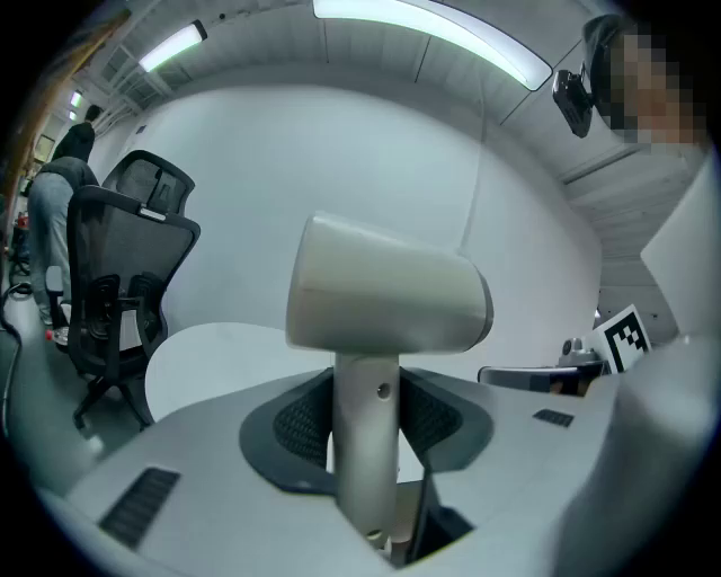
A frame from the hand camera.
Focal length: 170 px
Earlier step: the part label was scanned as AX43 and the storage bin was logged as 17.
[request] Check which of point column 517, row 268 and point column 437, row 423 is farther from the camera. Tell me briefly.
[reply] Point column 517, row 268 is the more distant one.
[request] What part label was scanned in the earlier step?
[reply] The part label was scanned as AX43.
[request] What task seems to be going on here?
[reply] Unclear; no object is being handled
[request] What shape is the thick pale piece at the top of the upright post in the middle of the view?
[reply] Roughly cylindrical
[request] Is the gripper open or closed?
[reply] Can't tell from this view
